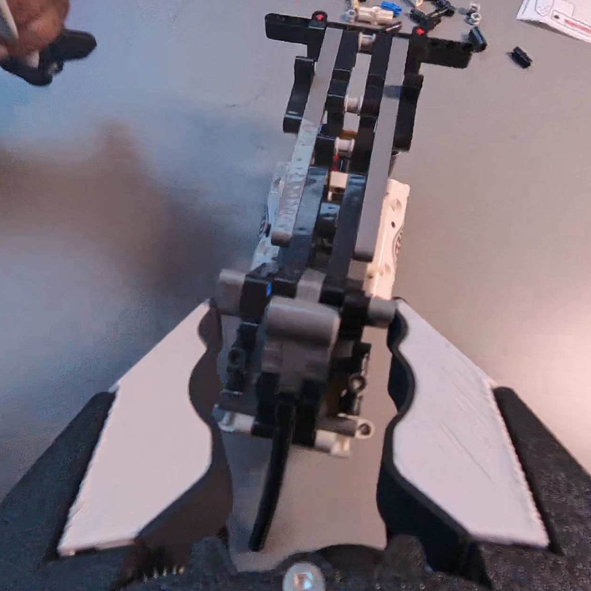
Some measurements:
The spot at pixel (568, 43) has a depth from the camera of 28.9cm.
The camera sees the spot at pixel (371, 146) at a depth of 16.5cm.
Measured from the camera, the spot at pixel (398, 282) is 21.9cm away.
